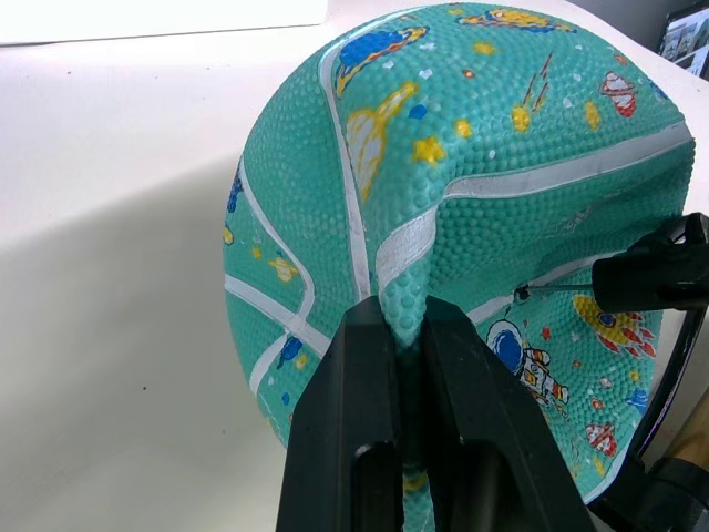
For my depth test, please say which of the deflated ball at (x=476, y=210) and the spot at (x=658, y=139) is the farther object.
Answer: the spot at (x=658, y=139)
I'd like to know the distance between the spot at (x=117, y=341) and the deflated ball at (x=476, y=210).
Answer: approximately 17.5 cm
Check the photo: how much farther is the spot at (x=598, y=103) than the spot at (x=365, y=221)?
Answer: approximately 2.2 cm
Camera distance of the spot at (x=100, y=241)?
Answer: approximately 22.7 cm
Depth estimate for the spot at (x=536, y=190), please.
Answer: approximately 10.0 cm
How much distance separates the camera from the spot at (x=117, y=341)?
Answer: approximately 19.7 cm
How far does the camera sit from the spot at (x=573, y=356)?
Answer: approximately 16.4 cm
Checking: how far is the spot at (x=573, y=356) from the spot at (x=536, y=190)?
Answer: approximately 9.2 cm
